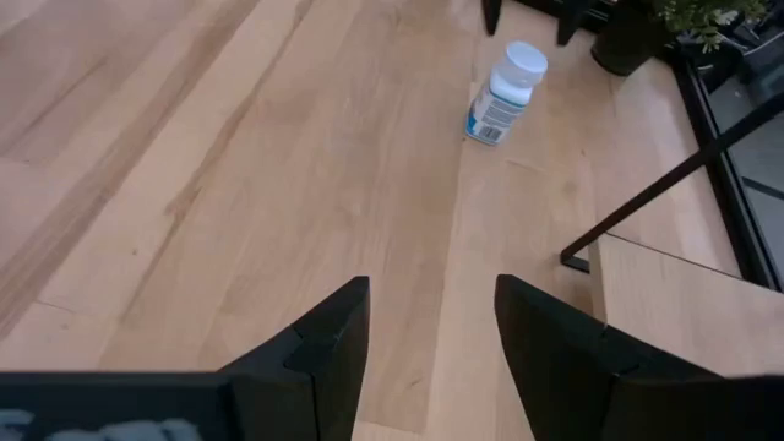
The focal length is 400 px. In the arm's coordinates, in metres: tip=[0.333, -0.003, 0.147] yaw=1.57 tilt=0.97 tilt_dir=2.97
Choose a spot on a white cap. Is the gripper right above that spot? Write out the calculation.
White cap: pixel (523, 63)
Spot straight below the gripper: (345, 396)
Error right in the picture: about 0.114 m
Error up in the picture: about 0.242 m
Picture right, in the arm's axes = (cos(yaw), sin(yaw)) = (cos(1.57), sin(1.57)) = (0.001, 1.000)
Picture up, in the arm's axes = (-sin(yaw), cos(yaw)) = (-1.000, 0.001)
Move = error right * picture right + error up * picture up = 0.114 * (0.001, 1.000) + 0.242 * (-1.000, 0.001) = (-0.242, 0.114) m
Goal = tip + move = (0.333, -0.003) + (-0.242, 0.114) = (0.091, 0.111) m
Length of the move = sqrt((-0.242)^2 + 0.114^2) = 0.268 m
Lined up (within 0.02 m)? 0.268 >= 0.02, so no
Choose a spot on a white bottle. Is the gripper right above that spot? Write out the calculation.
White bottle: pixel (502, 99)
Spot straight below the gripper: (345, 396)
Error right in the picture: about 0.109 m
Error up in the picture: about 0.230 m
Picture right, in the arm's axes = (cos(yaw), sin(yaw)) = (cos(1.57), sin(1.57)) = (0.001, 1.000)
Picture up, in the arm's axes = (-sin(yaw), cos(yaw)) = (-1.000, 0.001)
Move = error right * picture right + error up * picture up = 0.109 * (0.001, 1.000) + 0.230 * (-1.000, 0.001) = (-0.230, 0.109) m
Goal = tip + move = (0.333, -0.003) + (-0.230, 0.109) = (0.103, 0.106) m
Length of the move = sqrt((-0.230)^2 + 0.109^2) = 0.255 m
Lined up (within 0.02 m)? 0.255 >= 0.02, so no
